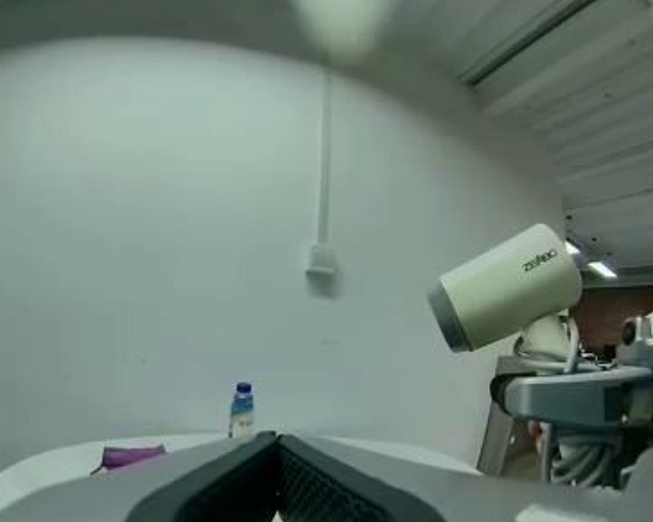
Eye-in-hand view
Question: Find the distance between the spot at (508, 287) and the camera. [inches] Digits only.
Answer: 7.7

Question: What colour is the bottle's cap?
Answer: Dark blue

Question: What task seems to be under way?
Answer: Possibly picking up a tabletop item

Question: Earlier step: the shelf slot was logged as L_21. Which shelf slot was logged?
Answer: The logged shelf slot was L_21.

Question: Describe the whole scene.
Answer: A dark gripper points towards a white table against a plain pale wall. A small bottle and a purple item are on the table. On the right is robotic equipment with cables and a large cream cylinder with a grey end.

